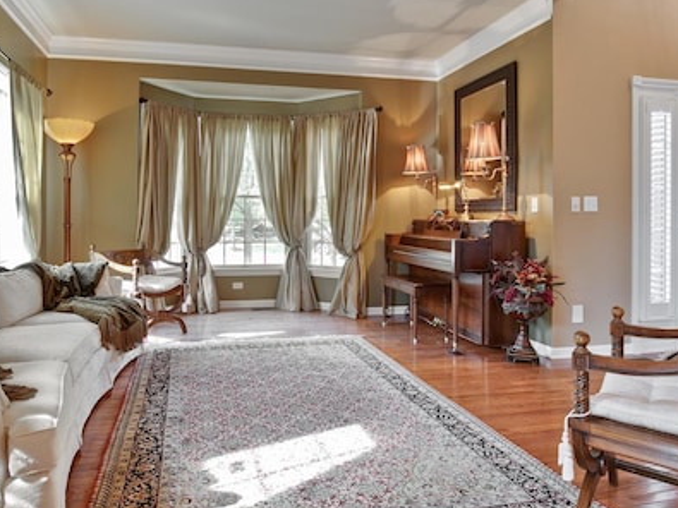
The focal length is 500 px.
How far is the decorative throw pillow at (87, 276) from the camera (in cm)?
375.8
